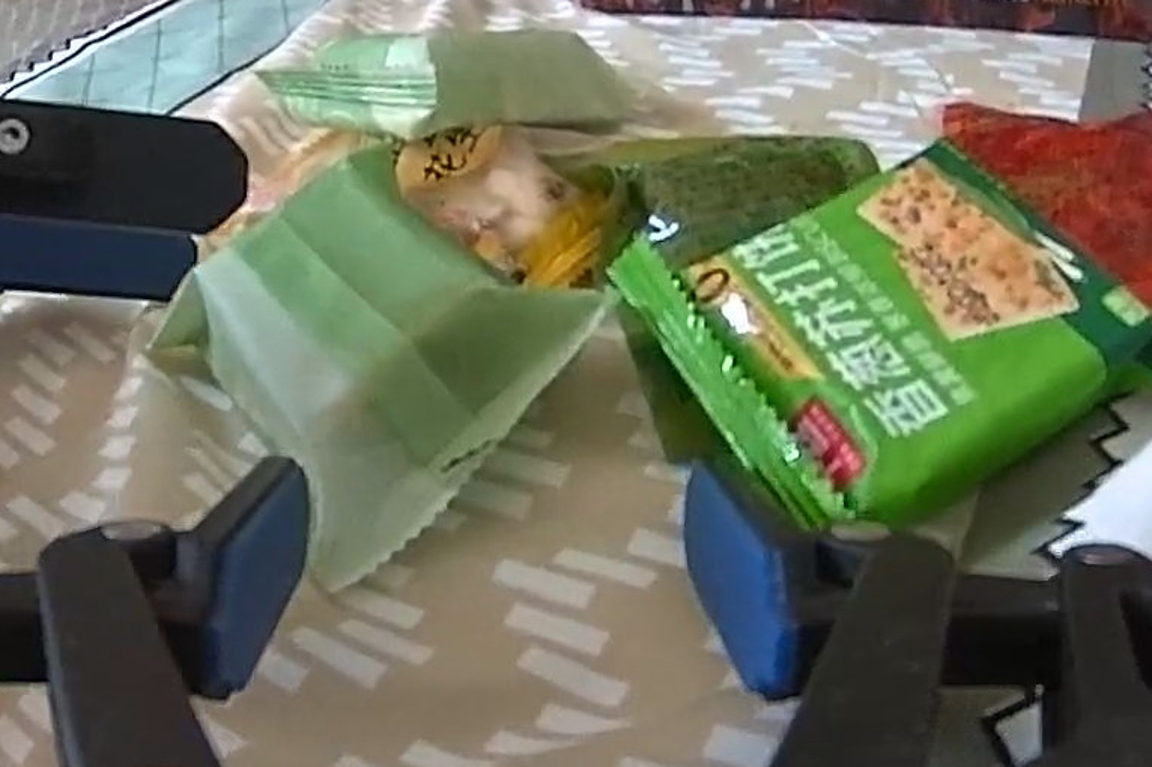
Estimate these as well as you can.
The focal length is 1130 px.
Q1. Find the bright green cracker packet at pixel (898,340) in the image. Is the red packet at pixel (1140,191) to the right or left of it?
[A] left
[B] right
A1. [B] right

Q2. On screen, must the pale green packet at pixel (423,81) move down or up to reach the bright green cracker packet at pixel (898,340)?
[A] up
[B] down
A2. [B] down

Q3. The pale green packet at pixel (423,81) is the target. Does the bright green cracker packet at pixel (898,340) need to go farther from the camera or closer to it to reach it? Choose one.
[A] closer
[B] farther
A3. [B] farther

Q4. The pale green packet at pixel (423,81) is fixed in place; which horizontal direction should the red packet at pixel (1140,191) be shifted to reach it?
[A] left
[B] right
A4. [A] left

Q5. With the bright green cracker packet at pixel (898,340) as the reference, is the red packet at pixel (1140,191) down or up on screen?
[A] down
[B] up
A5. [B] up

